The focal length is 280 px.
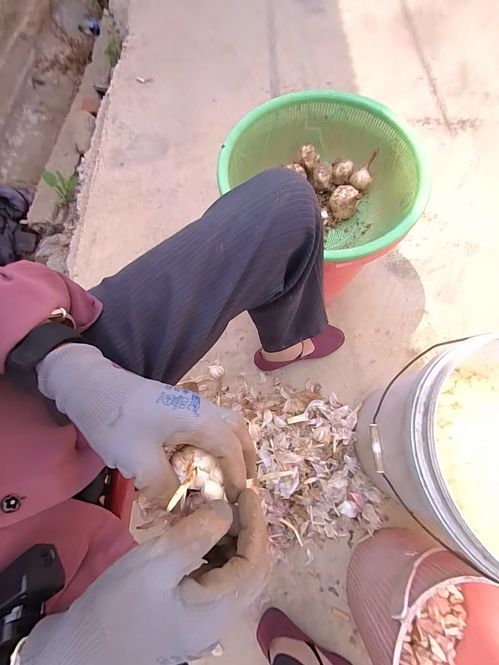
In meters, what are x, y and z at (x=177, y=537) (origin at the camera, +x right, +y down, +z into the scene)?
(-0.046, 0.131, 0.177)

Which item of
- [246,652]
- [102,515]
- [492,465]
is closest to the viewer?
[102,515]

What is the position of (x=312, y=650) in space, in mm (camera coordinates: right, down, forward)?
(112, 562, 491)

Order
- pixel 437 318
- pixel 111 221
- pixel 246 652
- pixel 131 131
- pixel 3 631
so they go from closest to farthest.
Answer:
pixel 3 631 < pixel 246 652 < pixel 437 318 < pixel 111 221 < pixel 131 131

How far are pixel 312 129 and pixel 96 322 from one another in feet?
1.919

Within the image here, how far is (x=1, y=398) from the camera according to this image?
22.3 cm

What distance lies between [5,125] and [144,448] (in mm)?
1870

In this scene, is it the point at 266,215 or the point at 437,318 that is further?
the point at 437,318

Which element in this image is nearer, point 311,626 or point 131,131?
point 311,626

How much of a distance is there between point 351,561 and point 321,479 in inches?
6.74

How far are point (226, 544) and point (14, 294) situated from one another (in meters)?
0.246

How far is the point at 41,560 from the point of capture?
7.72 inches

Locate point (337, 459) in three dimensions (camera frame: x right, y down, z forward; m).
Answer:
(0.196, 0.281, 0.615)

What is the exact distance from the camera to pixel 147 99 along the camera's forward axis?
1.073m

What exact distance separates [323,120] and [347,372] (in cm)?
57.2

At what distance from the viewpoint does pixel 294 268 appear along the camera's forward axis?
328 millimetres

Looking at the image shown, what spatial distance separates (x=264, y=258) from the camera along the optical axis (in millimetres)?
291

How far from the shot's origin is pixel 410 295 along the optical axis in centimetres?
78.3

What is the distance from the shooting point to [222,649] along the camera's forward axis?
1.777ft

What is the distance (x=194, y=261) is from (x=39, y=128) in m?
1.868

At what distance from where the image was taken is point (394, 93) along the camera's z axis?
1.039 meters

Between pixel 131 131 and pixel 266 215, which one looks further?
pixel 131 131

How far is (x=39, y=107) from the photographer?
1.461 metres
